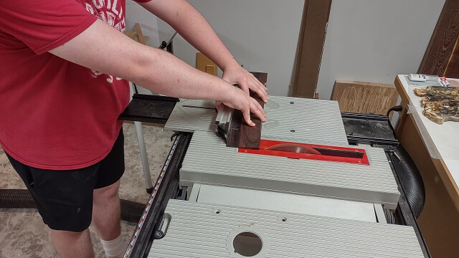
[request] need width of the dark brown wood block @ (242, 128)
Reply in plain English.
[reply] The width of the dark brown wood block @ (242, 128) is 0.09 m.
